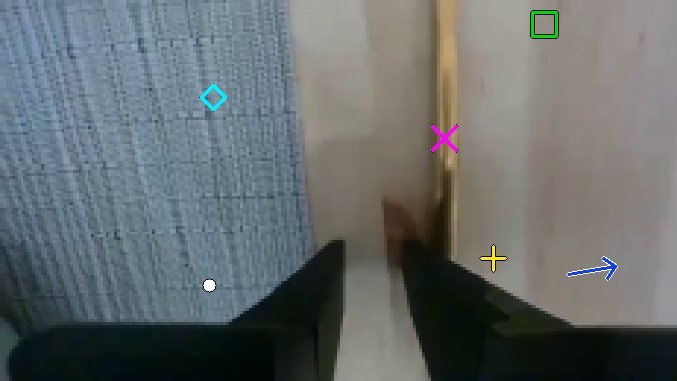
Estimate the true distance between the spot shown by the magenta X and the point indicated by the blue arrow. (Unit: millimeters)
71 millimeters
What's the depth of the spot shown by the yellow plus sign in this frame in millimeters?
109 millimeters
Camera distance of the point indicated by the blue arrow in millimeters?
109 millimeters
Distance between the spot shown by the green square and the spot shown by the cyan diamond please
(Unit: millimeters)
94 millimeters
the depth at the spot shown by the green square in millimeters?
92 millimeters
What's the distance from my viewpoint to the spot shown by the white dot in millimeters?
113 millimeters
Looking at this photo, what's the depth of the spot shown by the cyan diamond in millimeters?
98 millimeters
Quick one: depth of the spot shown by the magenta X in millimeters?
100 millimeters
